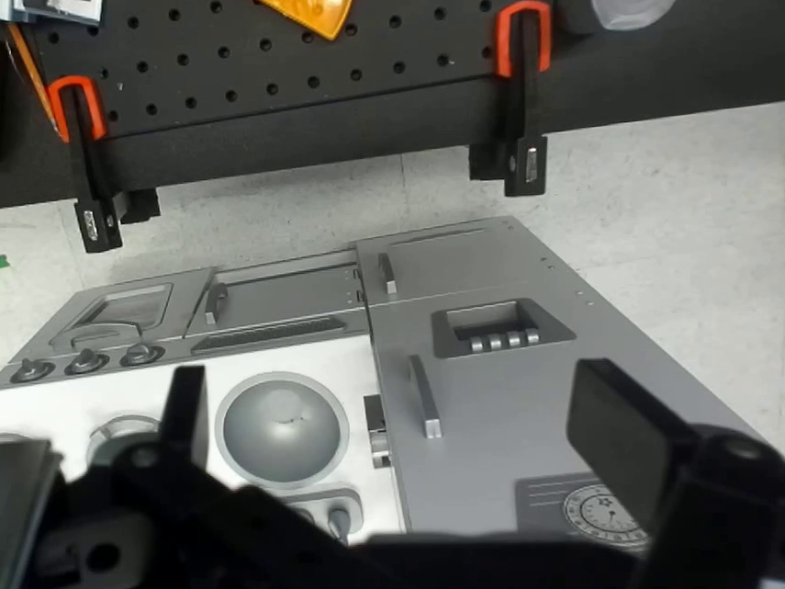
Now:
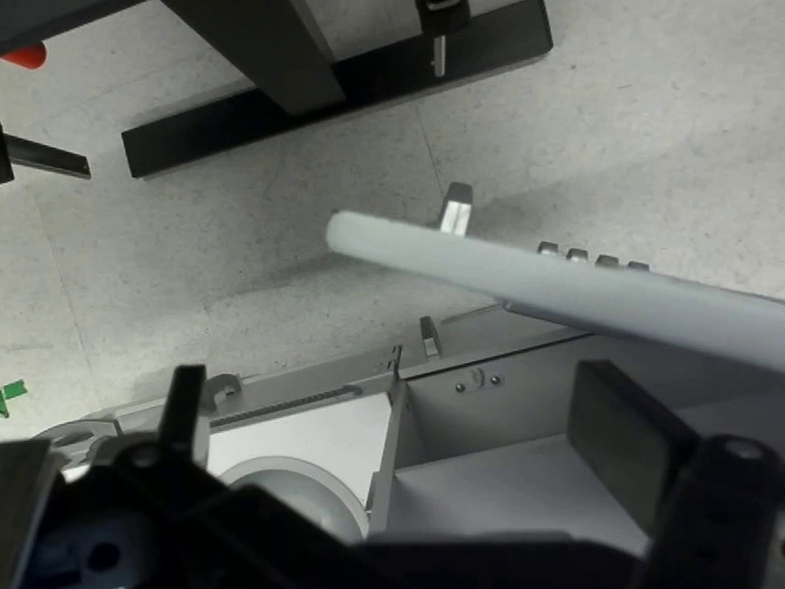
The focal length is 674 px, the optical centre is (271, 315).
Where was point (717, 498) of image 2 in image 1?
on the gripper
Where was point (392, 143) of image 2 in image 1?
hidden
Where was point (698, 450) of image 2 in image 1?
on the gripper
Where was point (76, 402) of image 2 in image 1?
[57, 278]
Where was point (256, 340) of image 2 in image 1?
[225, 237]
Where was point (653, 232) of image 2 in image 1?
[553, 181]
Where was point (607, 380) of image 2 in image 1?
on the gripper
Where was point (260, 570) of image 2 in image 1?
on the gripper
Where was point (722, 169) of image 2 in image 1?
[613, 137]
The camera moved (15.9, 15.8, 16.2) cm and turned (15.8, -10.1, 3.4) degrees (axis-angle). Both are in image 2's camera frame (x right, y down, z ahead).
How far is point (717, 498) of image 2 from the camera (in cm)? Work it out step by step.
Match in image 1: it moves with the camera, so can't triangulate
Estimated depth ≈ 9.6 cm
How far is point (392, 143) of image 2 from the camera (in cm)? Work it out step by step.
Match in image 1: hidden, so can't triangulate
Estimated depth ≈ 97.6 cm
